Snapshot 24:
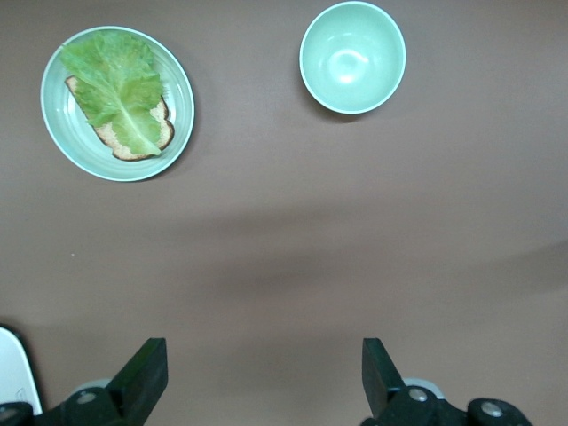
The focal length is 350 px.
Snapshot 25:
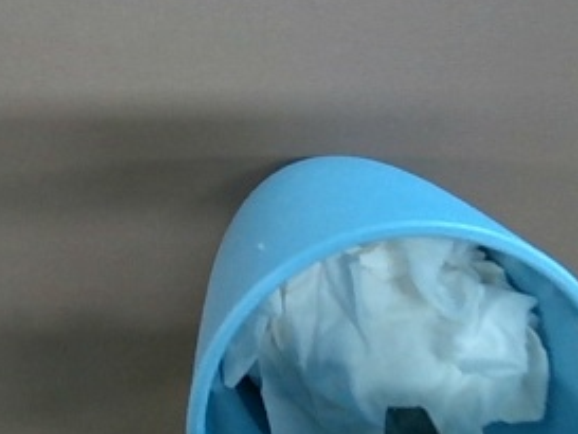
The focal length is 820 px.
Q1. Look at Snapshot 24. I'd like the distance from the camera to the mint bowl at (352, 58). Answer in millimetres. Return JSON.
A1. {"value_mm": 470}

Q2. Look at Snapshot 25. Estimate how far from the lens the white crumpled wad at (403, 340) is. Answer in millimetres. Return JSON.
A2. {"value_mm": 184}

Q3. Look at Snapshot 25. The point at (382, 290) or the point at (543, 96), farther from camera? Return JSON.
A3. {"value": "point at (543, 96)"}

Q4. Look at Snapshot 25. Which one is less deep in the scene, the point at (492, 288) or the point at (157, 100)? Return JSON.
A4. {"value": "point at (492, 288)"}

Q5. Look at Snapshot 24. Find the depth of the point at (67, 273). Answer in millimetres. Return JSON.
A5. {"value_mm": 519}

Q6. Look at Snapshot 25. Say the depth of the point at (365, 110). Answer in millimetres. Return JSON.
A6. {"value_mm": 239}

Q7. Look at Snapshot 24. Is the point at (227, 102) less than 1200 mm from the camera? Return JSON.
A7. {"value": true}

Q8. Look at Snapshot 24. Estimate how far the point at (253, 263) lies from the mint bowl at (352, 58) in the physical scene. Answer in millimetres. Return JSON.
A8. {"value_mm": 328}

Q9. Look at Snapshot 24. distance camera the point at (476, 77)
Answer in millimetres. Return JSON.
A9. {"value_mm": 494}

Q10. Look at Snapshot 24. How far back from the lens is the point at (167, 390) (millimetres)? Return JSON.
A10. {"value_mm": 563}

